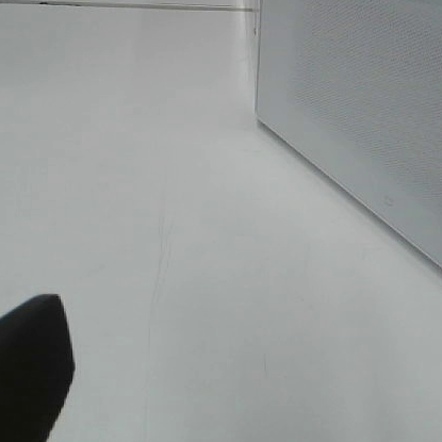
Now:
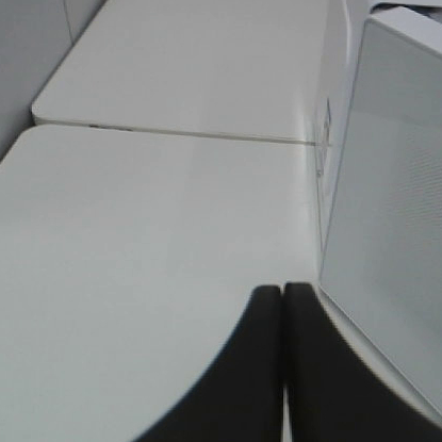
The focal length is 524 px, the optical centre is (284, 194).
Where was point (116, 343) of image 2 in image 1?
[90, 168]
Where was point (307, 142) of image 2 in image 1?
[245, 8]
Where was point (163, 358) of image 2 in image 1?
[131, 176]
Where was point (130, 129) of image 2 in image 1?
[78, 5]
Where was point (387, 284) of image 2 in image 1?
[305, 99]
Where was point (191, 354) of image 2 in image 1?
[153, 172]
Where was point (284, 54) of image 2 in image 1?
out of view
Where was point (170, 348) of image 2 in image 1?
[136, 169]
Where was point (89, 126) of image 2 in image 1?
[39, 4]
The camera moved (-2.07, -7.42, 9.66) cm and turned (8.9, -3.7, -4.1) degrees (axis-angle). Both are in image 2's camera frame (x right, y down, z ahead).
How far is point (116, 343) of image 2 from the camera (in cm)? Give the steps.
Match in image 1: (90, 168)
Lens distortion: small
Corrected for the turn = (90, 168) rotated by (-8.9, 3.7, 4.1) degrees = (127, 237)
Disparity in y = 237 - 343 = -106 px
Pixels from centre = 237 - 194 = 43 px
Depth = (focal length * move down - pixels from centre * move ahead) / disparity = (524 * (-7.42) - 43 * 9.66) / (-106) = (-3888.08 - 415.38) / (-106) = -4303.46 / (-106) = 40.6 cm
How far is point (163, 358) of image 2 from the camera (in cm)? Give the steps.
Match in image 1: (131, 176)
Lens distortion: small
Corrected for the turn = (131, 176) rotated by (-8.9, 3.7, 4.1) degrees = (165, 248)
Disparity in y = 248 - 358 = -110 px
Pixels from centre = 248 - 194 = 54 px
Depth = (focal length * move down - pixels from centre * move ahead) / disparity = (524 * (-7.42) - 54 * 9.66) / (-110) = (-3888.08 - 521.64) / (-110) = -4409.72 / (-110) = 40.1 cm
